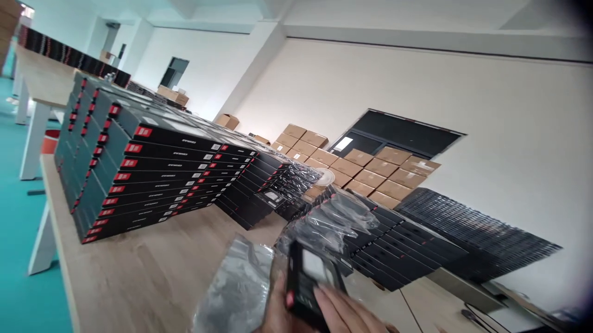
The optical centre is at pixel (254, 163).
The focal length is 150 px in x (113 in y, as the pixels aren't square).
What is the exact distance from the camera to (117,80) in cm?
208.1

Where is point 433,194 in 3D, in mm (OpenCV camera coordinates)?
(2448, 562, 2029)

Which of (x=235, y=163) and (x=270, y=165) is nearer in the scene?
(x=235, y=163)

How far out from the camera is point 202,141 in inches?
11.13

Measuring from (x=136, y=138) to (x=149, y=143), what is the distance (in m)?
0.017

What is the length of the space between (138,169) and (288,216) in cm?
70.3

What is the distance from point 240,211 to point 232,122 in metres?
2.910

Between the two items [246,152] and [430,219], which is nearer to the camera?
[246,152]

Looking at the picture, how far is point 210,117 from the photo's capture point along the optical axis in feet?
11.417

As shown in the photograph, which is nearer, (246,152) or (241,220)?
(246,152)

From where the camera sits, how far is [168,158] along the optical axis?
25.3cm

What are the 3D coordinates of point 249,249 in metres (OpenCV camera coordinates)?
(-0.018, 0.347, 0.450)

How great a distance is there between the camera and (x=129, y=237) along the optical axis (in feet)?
1.079

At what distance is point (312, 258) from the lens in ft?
0.981

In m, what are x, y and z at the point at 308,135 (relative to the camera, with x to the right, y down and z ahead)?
(0.828, -0.590, 2.316)

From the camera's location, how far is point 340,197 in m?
0.403

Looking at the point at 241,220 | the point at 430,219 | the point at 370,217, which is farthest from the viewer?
the point at 430,219

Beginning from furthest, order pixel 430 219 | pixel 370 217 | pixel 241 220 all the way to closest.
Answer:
pixel 430 219 > pixel 241 220 > pixel 370 217

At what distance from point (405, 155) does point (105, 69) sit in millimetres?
3956

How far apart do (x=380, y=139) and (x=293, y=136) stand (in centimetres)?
138.7

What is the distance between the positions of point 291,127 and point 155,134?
2.408 m

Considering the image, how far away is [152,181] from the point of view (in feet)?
0.879

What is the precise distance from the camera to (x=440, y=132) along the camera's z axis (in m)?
2.088
